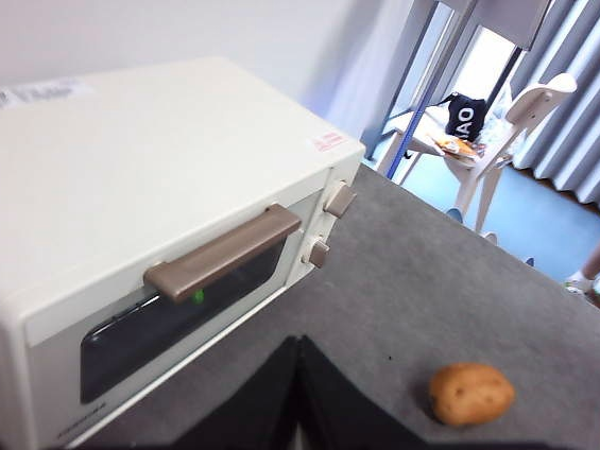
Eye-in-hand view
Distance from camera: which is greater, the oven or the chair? chair
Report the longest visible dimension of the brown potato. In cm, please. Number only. 8.7
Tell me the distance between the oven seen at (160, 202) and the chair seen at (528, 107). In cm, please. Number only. 160.7
